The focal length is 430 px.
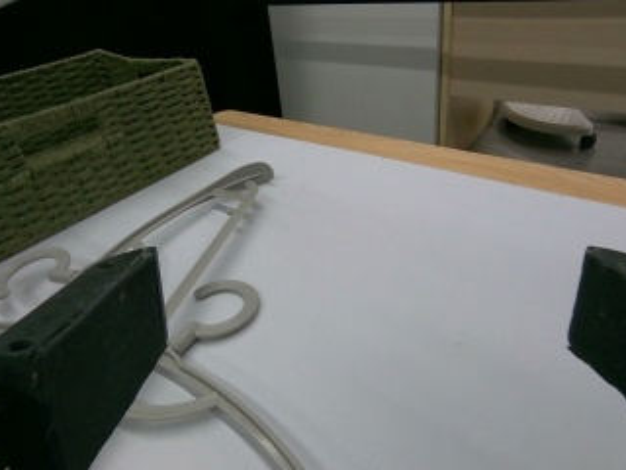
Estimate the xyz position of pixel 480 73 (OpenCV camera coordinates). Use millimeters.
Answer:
(551, -532, 1376)

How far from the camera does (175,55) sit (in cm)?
137.8

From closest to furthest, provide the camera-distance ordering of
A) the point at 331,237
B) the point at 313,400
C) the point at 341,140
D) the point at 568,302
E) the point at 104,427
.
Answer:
the point at 104,427
the point at 313,400
the point at 568,302
the point at 331,237
the point at 341,140

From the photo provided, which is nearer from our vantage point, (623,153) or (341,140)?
(341,140)

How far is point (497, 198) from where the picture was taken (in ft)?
1.342

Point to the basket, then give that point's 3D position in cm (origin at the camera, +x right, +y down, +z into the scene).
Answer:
[40,138], at (-27.2, -9.7, 43.2)

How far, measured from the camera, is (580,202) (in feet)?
1.266

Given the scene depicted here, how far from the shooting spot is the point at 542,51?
1.235 metres

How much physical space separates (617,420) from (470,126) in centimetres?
170.1

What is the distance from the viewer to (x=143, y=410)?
0.265 metres

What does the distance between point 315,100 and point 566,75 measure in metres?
0.915

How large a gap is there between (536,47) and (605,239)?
3.747ft

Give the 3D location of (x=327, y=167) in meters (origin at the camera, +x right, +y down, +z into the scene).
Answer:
(0.018, -0.081, 0.509)

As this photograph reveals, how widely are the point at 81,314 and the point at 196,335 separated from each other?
0.258m

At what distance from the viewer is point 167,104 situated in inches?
20.53

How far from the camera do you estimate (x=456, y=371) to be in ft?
0.862

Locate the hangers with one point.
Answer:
(225, 232)

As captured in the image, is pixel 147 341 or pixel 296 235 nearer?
pixel 147 341

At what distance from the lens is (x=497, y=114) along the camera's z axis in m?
2.017
